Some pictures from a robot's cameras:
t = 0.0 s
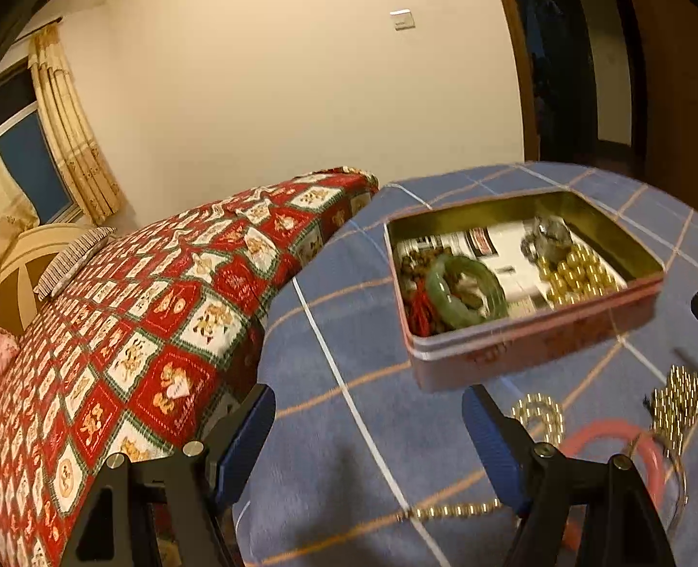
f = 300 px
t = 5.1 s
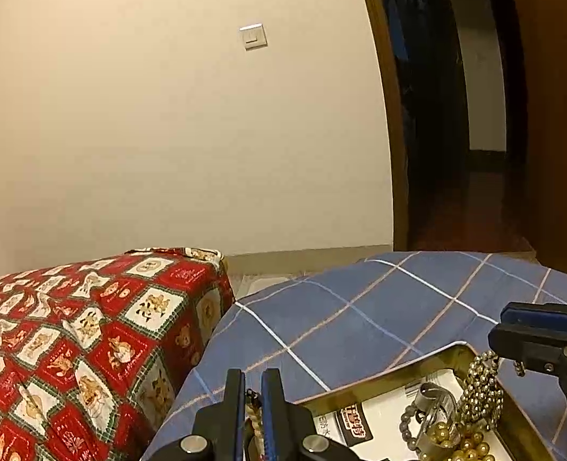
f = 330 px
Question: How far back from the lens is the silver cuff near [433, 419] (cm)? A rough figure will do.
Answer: About 19 centimeters from the camera.

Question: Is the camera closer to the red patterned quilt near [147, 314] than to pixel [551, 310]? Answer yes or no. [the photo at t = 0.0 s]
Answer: no

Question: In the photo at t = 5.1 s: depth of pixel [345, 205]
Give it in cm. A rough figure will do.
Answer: Its depth is about 140 centimeters.

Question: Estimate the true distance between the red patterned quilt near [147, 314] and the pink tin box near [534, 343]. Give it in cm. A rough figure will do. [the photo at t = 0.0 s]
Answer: I'd say 44 centimeters.

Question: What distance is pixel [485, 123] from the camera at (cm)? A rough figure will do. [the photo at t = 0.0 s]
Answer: Looks like 110 centimeters.

